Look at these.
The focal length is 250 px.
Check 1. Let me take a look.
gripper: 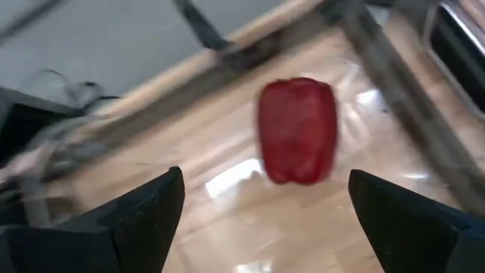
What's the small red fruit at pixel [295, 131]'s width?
6.7 centimeters.
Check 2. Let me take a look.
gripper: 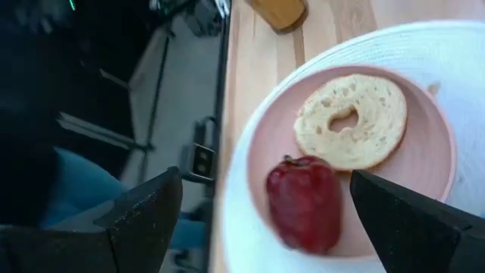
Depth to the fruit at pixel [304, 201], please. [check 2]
20.4 centimeters.
